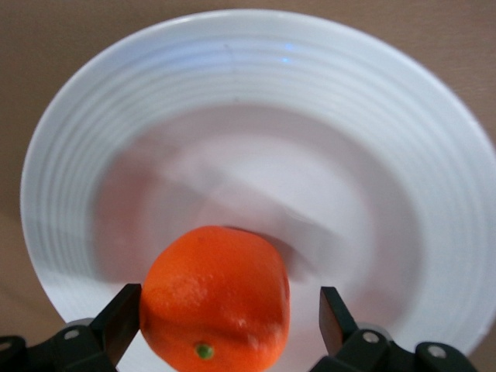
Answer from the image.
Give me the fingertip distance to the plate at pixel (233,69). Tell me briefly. 12.0 centimetres in a straight line.
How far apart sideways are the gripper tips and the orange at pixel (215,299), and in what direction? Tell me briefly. Estimate: 0.3 centimetres to the left.
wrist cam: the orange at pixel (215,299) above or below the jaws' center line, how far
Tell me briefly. About 2.3 centimetres up.
